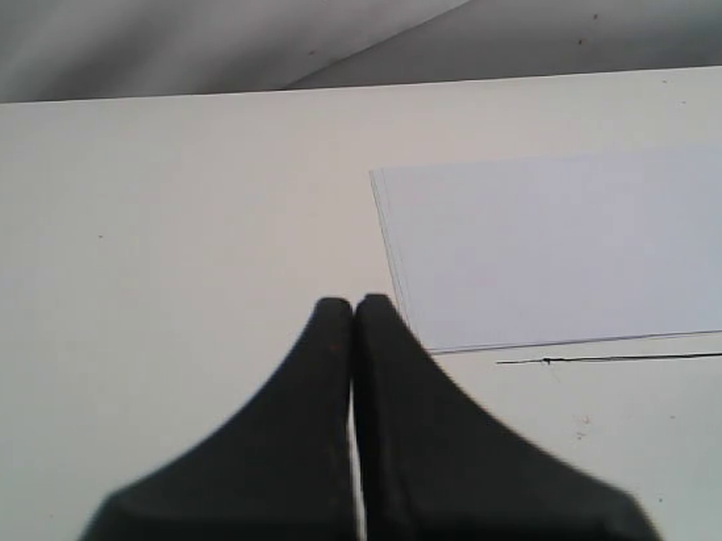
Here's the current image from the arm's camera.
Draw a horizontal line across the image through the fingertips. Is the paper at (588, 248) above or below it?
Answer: above
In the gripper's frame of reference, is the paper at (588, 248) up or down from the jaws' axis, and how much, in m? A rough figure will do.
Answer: down: 0.12 meters
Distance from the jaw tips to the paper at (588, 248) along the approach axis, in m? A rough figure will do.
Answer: 0.30 meters
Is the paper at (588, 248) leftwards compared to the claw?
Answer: no
